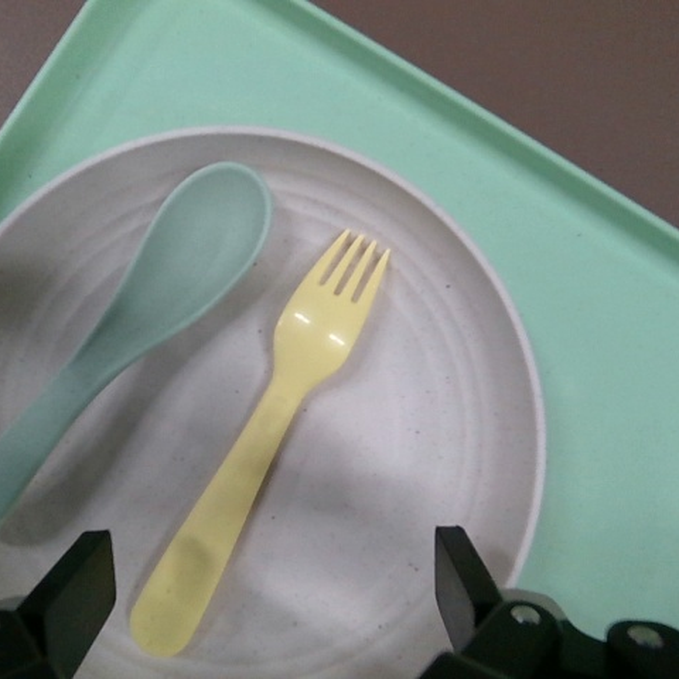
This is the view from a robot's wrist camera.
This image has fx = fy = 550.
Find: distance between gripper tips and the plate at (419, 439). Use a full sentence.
The plate sits 2.4 inches from the gripper's fingertips.
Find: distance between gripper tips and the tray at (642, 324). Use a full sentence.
The tray at (642, 324) sits 5.8 inches from the gripper's fingertips.
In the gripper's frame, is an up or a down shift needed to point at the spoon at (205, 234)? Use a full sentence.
For pointing at the spoon at (205, 234), the required vertical shift in the gripper's frame is up.
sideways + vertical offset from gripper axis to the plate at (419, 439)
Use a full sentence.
The alignment correction needed for the plate at (419, 439) in gripper coordinates is 1.9 inches right and 0.9 inches up.
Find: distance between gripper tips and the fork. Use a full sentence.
The fork sits 2.8 inches from the gripper's fingertips.
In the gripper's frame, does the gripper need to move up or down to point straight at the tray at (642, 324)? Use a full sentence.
In the gripper's own frame, pointing straight at the tray at (642, 324) requires the gripper to move up.
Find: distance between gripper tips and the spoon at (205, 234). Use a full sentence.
The spoon sits 4.0 inches from the gripper's fingertips.
